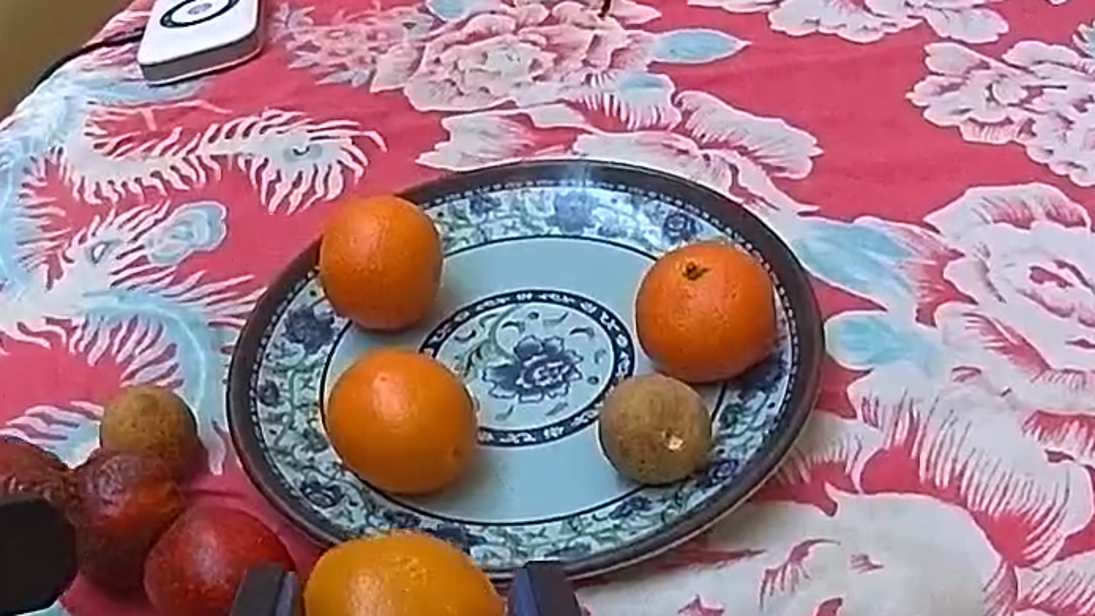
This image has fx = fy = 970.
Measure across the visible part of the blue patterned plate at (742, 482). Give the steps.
Real size ≈ 14.7 cm
Edges: (228, 380), (819, 360)
Apparent size = √((819 − 228)² + (380 − 360)²) = 591 px
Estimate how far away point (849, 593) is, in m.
0.179
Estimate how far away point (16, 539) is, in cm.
13.9
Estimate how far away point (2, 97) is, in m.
1.548
